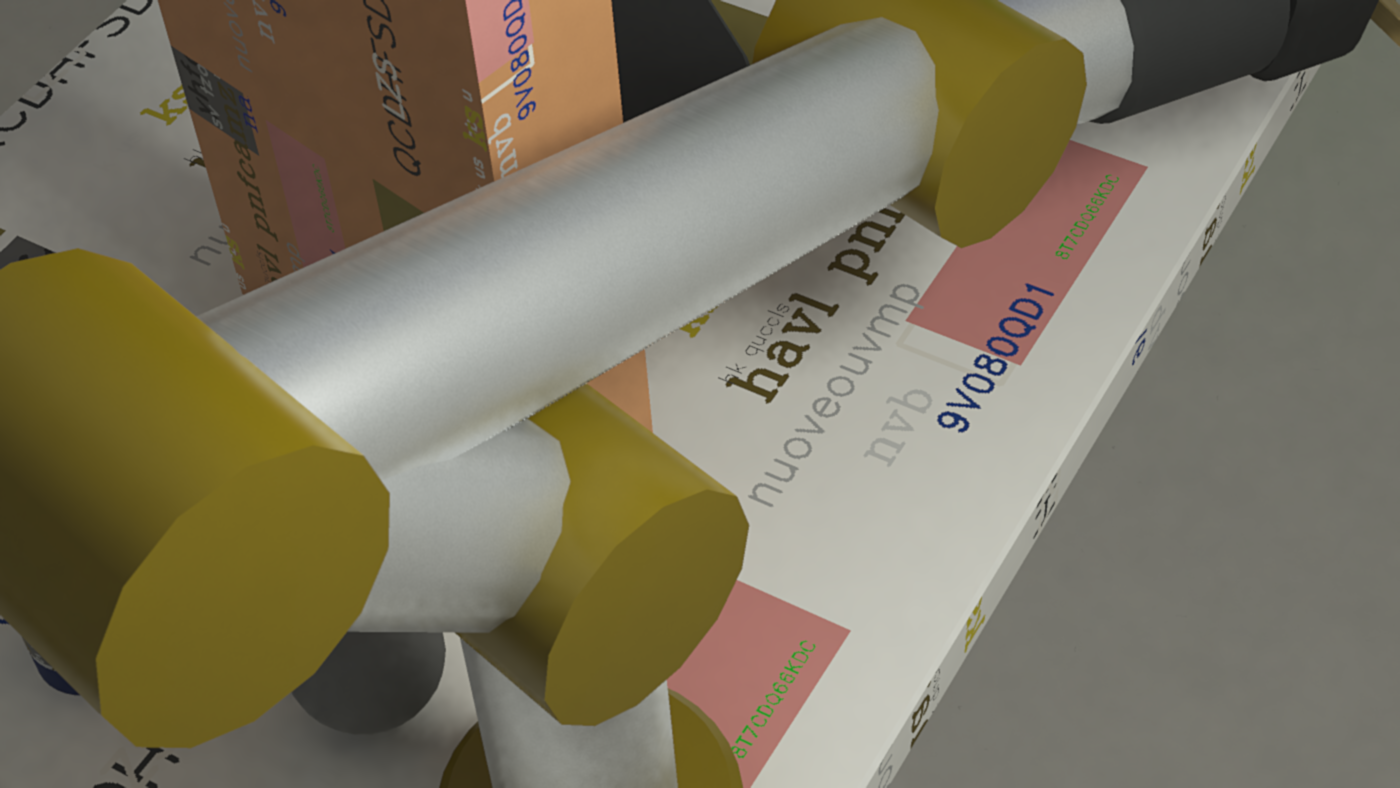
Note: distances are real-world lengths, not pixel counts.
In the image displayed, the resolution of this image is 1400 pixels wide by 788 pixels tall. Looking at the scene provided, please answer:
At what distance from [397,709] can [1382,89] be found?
1.57 m

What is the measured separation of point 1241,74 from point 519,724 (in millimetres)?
363

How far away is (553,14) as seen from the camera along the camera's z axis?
698 millimetres

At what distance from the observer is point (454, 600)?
0.58 metres

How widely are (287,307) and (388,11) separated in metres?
0.19

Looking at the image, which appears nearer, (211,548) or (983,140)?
(211,548)

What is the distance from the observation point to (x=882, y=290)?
953 mm

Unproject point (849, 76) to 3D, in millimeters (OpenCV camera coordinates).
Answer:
(46, -98, 718)

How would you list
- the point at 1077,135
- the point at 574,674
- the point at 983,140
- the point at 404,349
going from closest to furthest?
the point at 404,349 → the point at 574,674 → the point at 983,140 → the point at 1077,135

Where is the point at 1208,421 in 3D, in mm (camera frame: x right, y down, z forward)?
(413, 22, 1886)

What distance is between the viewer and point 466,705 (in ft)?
2.73

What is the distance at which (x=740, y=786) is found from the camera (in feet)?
2.52

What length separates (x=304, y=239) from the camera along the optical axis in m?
0.85

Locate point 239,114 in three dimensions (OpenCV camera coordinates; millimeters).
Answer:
(-163, -99, 821)

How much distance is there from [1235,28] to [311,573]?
443mm

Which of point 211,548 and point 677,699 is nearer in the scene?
point 211,548

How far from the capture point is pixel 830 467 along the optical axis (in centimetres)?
89.4

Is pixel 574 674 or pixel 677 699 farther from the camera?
pixel 677 699

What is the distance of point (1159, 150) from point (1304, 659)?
0.84 meters

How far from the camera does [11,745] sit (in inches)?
32.66

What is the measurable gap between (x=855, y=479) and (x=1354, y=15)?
251mm

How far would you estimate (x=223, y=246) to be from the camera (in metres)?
0.99

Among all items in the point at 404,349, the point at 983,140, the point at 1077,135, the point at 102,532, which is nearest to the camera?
the point at 102,532
